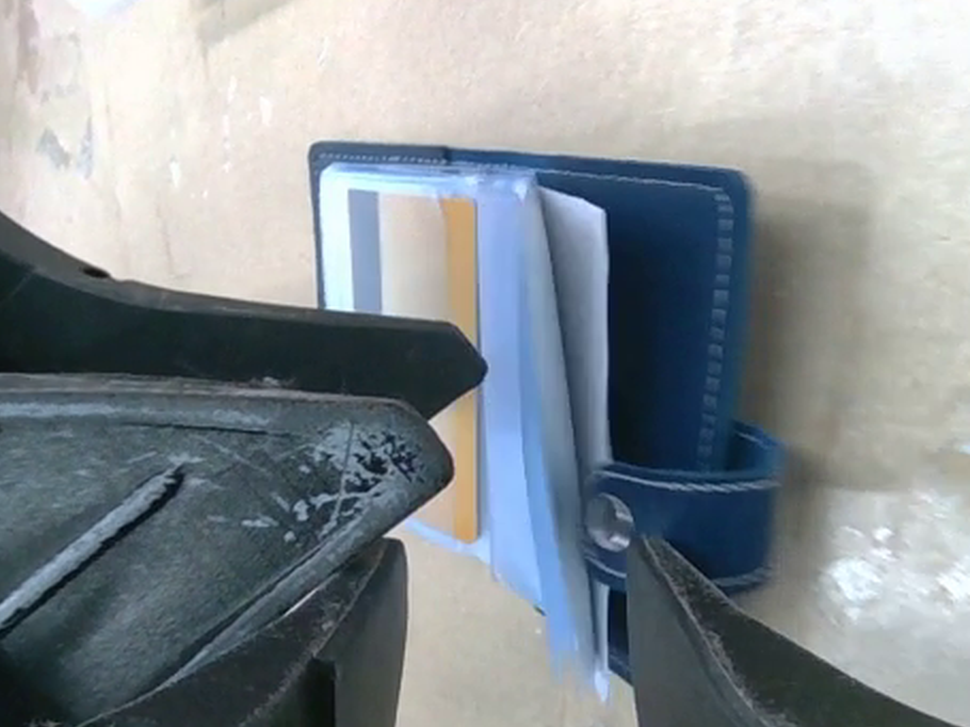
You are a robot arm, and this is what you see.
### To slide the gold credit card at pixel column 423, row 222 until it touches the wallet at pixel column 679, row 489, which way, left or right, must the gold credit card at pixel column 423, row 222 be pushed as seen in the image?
right

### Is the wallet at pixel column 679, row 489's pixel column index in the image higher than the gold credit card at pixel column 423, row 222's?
yes

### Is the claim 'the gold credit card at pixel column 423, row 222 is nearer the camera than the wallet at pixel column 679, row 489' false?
yes

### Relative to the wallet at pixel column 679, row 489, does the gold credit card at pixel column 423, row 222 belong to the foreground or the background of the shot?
the background

